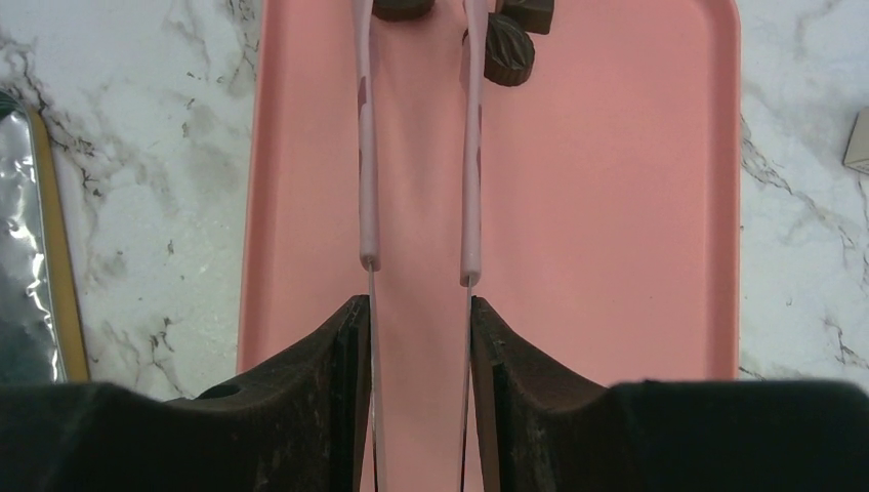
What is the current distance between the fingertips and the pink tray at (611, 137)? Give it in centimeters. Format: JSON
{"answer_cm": 13.0}

